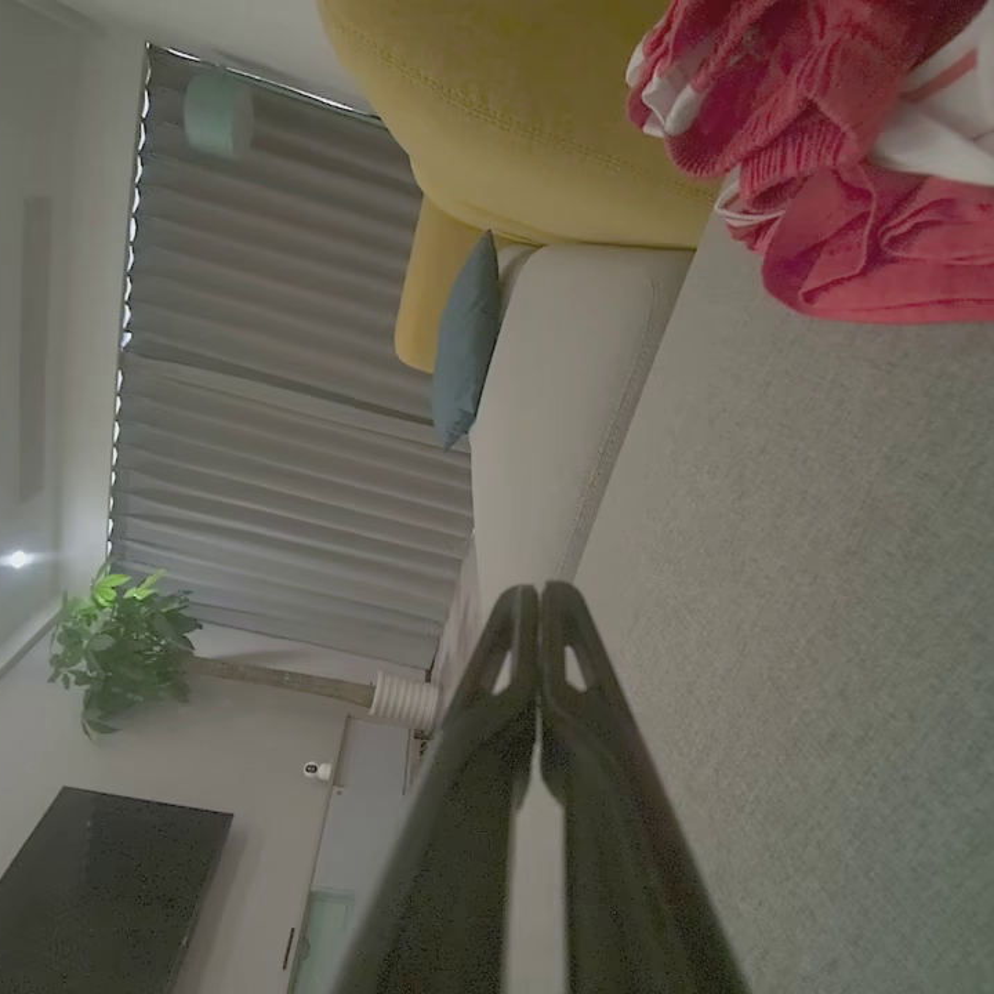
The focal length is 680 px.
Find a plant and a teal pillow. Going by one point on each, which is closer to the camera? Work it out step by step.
Plant: at (123, 650), depth: about 335.5 cm
Teal pillow: at (472, 305), depth: about 173.3 cm
Comparison: 173.3 < 335.5
Answer: teal pillow
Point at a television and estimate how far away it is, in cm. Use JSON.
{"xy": [80, 929], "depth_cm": 234.6}
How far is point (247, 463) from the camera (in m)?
3.926
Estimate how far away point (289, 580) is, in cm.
424.2
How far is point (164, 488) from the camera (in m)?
3.930
